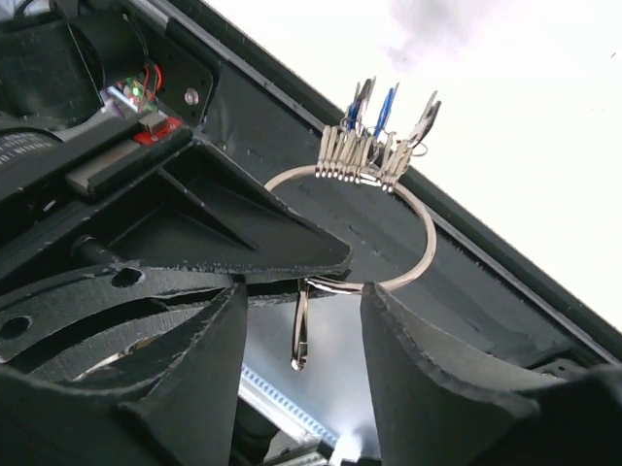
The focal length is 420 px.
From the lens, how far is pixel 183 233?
0.16m

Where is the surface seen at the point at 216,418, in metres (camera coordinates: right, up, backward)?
(-0.022, -0.043, -0.096)

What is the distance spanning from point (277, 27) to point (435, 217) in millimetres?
206

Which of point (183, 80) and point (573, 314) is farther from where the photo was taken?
point (183, 80)

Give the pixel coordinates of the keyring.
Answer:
(431, 229)

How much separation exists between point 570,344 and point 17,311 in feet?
1.38

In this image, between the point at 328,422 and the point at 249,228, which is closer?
the point at 249,228

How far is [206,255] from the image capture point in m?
0.15

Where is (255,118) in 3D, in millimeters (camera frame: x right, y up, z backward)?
(-53, 107, -394)

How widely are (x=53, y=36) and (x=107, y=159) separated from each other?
246 millimetres

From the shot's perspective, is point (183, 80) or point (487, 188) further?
point (183, 80)

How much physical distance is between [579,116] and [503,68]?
5.7 centimetres

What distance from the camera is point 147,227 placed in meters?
0.16

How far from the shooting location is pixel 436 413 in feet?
0.21

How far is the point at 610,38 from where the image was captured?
241mm

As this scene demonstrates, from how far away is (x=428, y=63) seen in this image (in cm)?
29.4

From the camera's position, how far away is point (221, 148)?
431mm

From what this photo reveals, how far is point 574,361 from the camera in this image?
385mm
